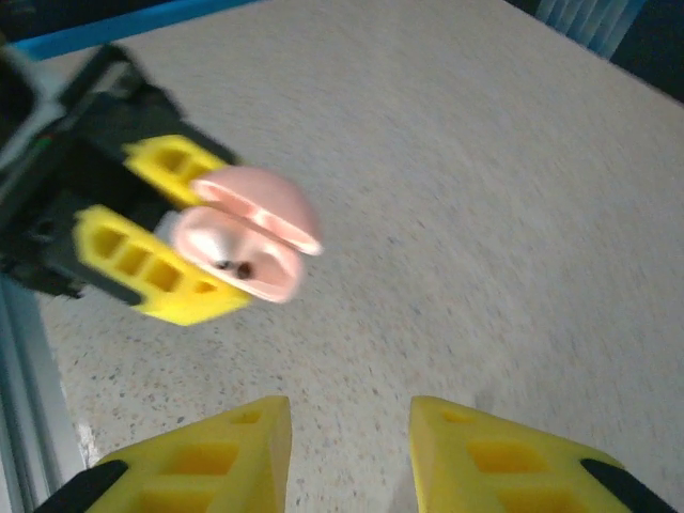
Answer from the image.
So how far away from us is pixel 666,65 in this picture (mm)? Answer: 501 millimetres.
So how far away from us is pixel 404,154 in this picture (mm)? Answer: 439 millimetres.
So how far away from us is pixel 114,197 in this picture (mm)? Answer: 179 millimetres.
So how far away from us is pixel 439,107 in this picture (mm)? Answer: 485 millimetres.
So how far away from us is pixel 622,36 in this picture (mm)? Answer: 527 millimetres.
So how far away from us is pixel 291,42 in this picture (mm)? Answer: 554 millimetres.
